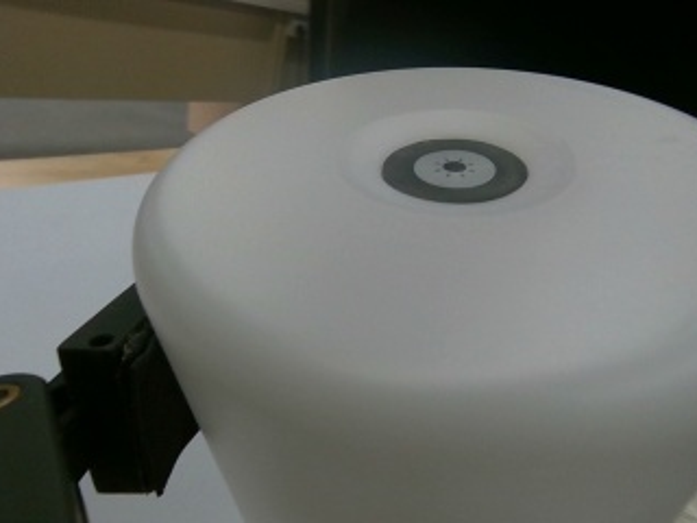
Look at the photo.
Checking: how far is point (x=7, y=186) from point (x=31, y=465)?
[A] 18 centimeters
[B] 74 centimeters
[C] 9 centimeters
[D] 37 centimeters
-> D
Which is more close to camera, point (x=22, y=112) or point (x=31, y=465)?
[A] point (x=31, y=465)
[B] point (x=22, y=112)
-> A
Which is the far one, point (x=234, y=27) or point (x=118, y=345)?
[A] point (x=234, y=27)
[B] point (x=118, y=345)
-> A
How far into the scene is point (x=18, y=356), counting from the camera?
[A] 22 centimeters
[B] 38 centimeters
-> A
